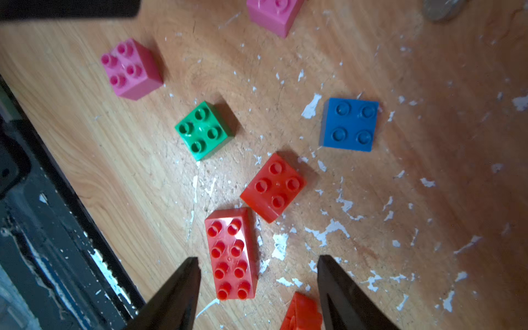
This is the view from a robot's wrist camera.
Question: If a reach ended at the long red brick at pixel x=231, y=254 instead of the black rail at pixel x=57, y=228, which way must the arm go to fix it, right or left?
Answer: Left

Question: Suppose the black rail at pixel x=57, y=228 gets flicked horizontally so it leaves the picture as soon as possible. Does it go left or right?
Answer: Left

